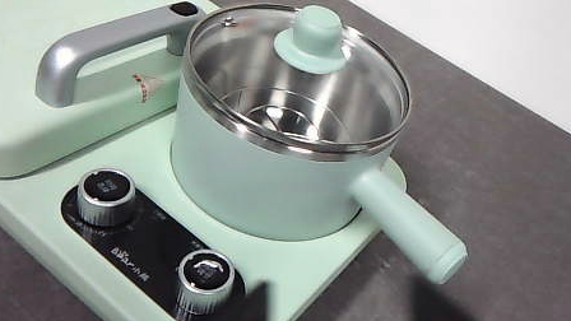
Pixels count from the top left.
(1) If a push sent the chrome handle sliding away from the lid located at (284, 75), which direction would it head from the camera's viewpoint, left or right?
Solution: Left.
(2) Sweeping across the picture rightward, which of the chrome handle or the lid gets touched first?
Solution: The chrome handle.
